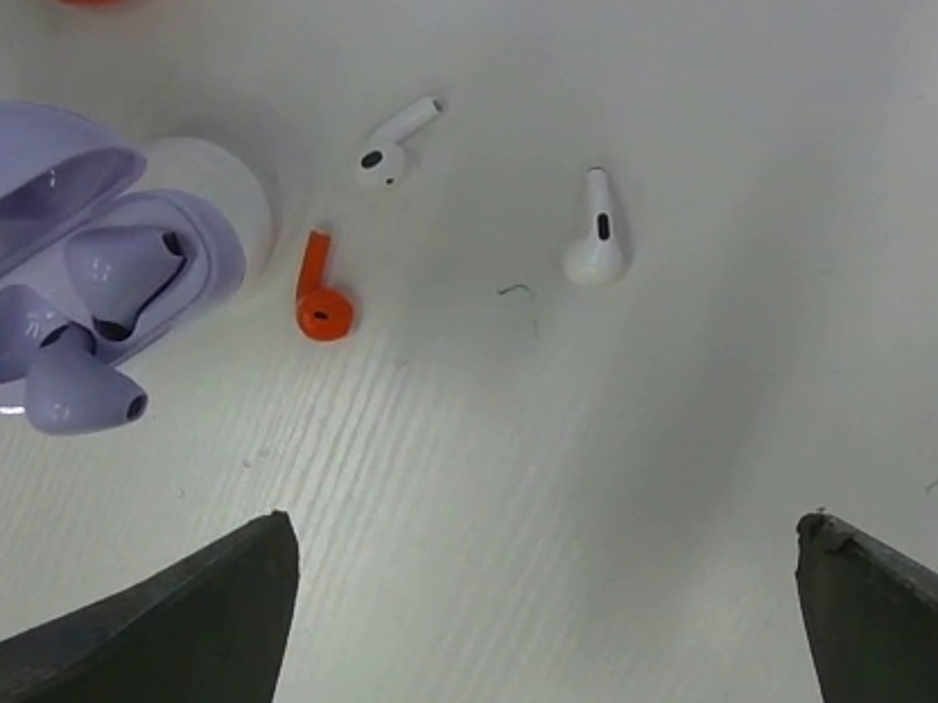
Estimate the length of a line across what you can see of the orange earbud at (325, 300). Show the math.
True size ≈ 3.2 cm
Edge pixels: (325, 233), (325, 340)
Size in pixels = 340 - 233 = 107 px
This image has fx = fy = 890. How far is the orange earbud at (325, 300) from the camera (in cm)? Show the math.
Distance from the camera = focal length * true size / size in pixels = 890 * 3.2 / 107 = 26.6 cm
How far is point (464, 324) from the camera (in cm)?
25.9
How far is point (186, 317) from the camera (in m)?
0.14
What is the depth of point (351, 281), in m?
0.26
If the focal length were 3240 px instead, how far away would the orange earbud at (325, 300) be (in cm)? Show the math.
Distance from the camera = focal length * true size / size in pixels = 3240 * 3.2 / 107 = 96.9 cm
